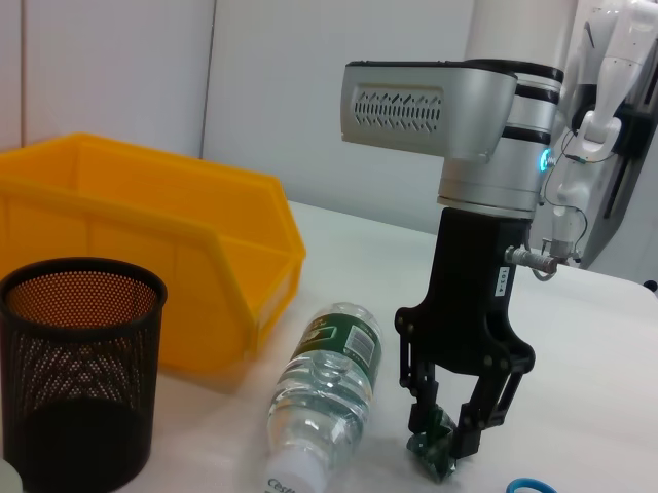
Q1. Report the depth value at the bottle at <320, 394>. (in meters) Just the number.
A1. 0.36

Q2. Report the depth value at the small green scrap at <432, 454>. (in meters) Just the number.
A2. 0.39

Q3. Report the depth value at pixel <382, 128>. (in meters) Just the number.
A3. 0.32

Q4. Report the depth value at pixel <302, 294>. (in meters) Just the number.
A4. 0.60

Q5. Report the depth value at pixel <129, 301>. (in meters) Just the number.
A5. 0.37

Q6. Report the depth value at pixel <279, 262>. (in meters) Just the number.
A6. 0.52

